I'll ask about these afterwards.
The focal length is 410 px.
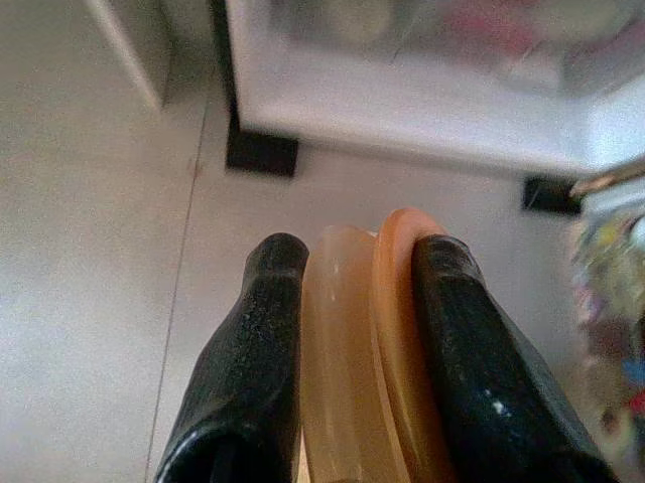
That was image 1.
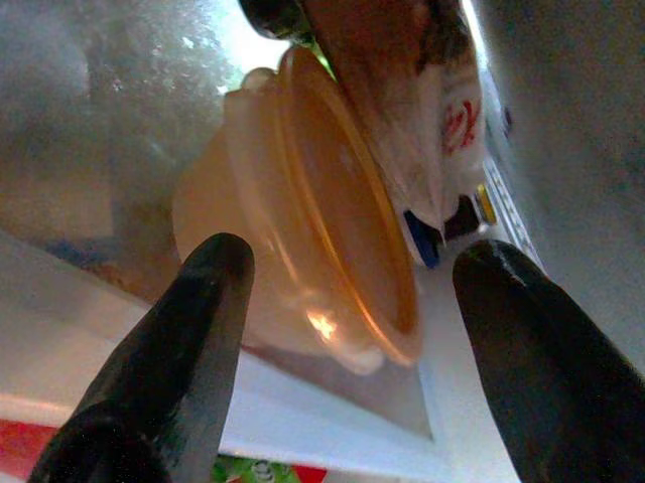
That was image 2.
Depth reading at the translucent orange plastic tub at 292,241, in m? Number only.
0.136

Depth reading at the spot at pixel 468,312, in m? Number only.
0.096

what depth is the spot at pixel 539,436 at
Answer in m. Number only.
0.068

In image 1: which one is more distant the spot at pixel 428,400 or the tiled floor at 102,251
tiled floor at 102,251

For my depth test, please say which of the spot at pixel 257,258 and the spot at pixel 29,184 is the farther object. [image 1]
spot at pixel 29,184

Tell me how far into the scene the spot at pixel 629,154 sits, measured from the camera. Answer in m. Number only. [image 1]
0.649

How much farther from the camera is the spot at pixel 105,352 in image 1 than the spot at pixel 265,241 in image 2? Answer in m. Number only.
0.470

